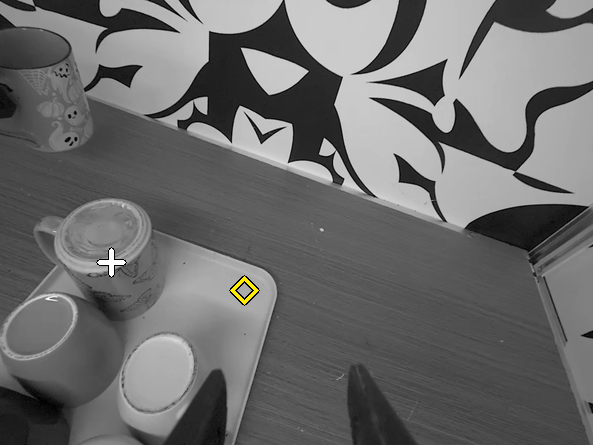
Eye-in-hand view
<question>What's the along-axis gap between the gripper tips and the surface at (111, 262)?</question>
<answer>16 centimeters</answer>
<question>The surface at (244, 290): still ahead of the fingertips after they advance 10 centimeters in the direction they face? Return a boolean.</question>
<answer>True</answer>
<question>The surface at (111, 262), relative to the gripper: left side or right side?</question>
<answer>Left</answer>
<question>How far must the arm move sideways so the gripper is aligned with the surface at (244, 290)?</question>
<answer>Left 7 centimeters</answer>
